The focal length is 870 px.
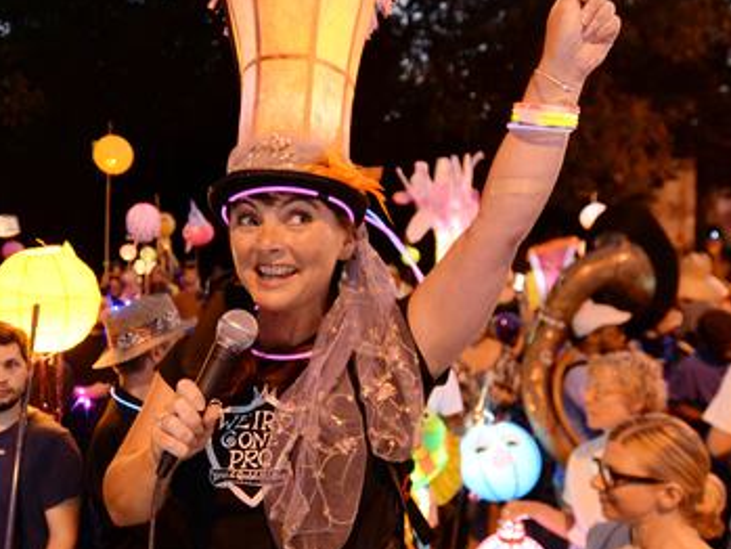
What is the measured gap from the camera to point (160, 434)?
5.05 feet

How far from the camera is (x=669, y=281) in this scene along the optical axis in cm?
470

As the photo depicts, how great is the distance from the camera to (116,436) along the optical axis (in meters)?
3.00

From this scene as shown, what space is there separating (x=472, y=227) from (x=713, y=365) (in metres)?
4.22

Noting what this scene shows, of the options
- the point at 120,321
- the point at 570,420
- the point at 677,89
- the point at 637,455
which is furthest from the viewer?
the point at 677,89

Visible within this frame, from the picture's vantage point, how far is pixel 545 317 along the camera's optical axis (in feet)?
15.1

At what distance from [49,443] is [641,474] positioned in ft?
6.68

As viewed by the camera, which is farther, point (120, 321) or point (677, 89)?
point (677, 89)

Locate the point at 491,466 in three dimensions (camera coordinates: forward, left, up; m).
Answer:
(4.52, -0.63, -0.98)

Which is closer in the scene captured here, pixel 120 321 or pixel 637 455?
pixel 637 455

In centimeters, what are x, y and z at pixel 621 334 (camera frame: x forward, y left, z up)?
(540, -152, -36)

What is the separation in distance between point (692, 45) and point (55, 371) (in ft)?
56.7

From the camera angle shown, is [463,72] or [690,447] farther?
[463,72]

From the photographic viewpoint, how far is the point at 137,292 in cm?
1108

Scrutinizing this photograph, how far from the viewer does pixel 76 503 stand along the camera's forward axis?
10.2 ft

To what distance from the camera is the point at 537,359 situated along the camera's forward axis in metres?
4.52

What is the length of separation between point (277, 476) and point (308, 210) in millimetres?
569

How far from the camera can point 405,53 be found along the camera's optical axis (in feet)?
60.5

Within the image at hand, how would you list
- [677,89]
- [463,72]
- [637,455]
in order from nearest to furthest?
[637,455], [463,72], [677,89]

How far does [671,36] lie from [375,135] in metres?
6.34

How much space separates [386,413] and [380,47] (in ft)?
53.9

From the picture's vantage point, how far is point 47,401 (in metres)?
4.55

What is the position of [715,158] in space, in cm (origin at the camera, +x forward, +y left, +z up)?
(2809, -1071, 357)
